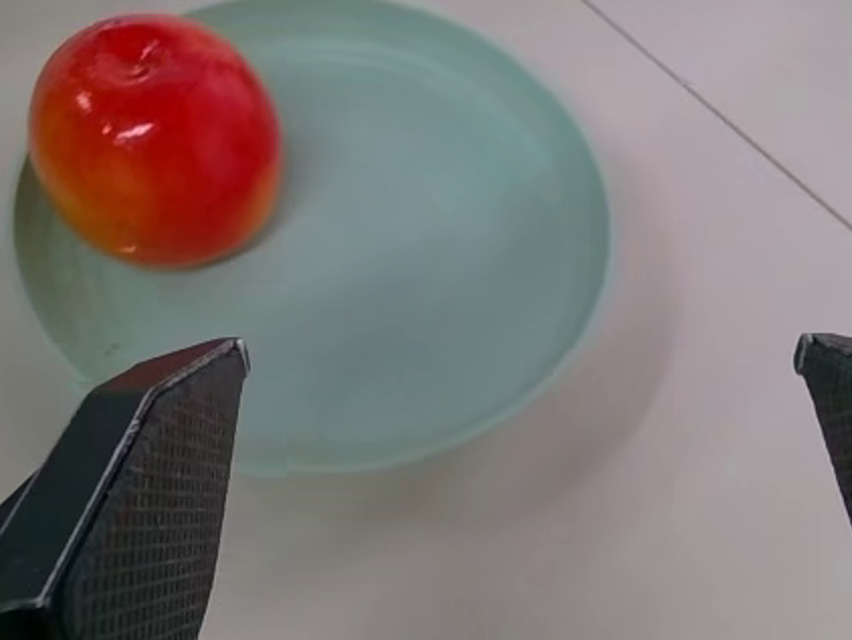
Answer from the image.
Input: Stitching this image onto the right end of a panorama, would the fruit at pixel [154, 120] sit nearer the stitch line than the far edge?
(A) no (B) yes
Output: (B)
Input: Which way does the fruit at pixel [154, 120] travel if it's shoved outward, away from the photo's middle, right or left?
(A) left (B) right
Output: (A)
